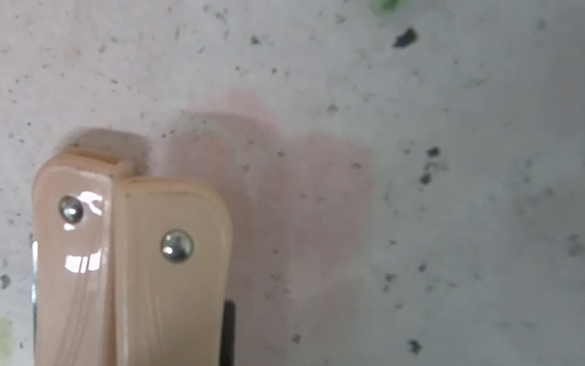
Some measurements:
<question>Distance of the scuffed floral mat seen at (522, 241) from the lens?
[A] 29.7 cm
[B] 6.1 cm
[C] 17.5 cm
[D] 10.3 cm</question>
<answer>D</answer>
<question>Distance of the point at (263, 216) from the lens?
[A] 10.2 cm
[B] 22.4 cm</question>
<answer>A</answer>
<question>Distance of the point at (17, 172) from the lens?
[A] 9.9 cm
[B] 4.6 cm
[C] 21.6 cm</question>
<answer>A</answer>
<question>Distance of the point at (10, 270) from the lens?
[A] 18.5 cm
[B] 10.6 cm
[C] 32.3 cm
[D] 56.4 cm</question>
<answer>B</answer>
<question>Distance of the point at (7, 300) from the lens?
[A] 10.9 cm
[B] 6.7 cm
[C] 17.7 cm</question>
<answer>A</answer>
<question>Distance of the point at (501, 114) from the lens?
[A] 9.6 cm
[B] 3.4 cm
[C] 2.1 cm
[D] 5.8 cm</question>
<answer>A</answer>
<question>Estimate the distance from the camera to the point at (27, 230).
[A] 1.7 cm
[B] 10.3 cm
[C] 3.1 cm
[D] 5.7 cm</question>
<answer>B</answer>
